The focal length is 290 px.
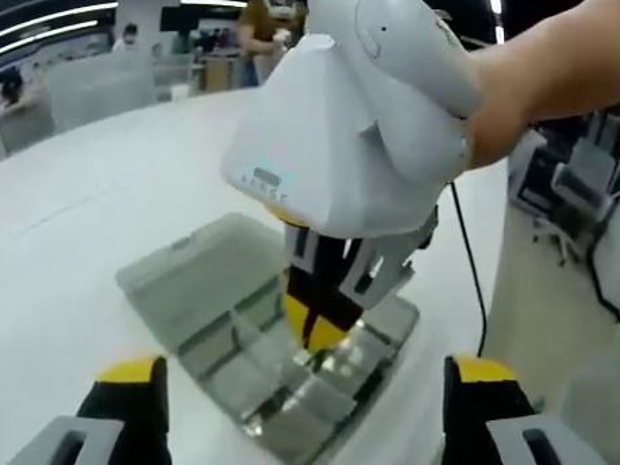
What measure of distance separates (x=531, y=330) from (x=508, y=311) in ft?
0.663

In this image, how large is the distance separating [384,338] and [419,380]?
0.054 m

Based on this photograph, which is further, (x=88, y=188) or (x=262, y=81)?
(x=262, y=81)

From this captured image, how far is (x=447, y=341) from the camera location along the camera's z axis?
0.257 meters

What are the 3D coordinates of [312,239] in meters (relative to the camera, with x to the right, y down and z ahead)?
(0.002, 0.004, 0.158)

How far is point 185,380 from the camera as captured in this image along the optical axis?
196 mm

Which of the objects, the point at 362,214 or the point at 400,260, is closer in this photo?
the point at 362,214

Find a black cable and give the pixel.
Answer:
(472,260)

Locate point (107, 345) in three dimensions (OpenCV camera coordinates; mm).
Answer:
(-186, 104, 201)

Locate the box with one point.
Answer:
[261, 329]

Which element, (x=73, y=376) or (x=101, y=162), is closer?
(x=73, y=376)

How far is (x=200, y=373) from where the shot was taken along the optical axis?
0.658 feet

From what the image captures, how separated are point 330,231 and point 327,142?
23 mm

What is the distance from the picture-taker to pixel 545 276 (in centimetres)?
164.3

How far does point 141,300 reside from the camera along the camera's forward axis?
9.04 inches

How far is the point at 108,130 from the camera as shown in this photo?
677 mm

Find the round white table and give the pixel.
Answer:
[31, 275]

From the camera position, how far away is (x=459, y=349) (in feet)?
0.816

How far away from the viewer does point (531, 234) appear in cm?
211.4

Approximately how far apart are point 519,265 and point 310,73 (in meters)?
2.274
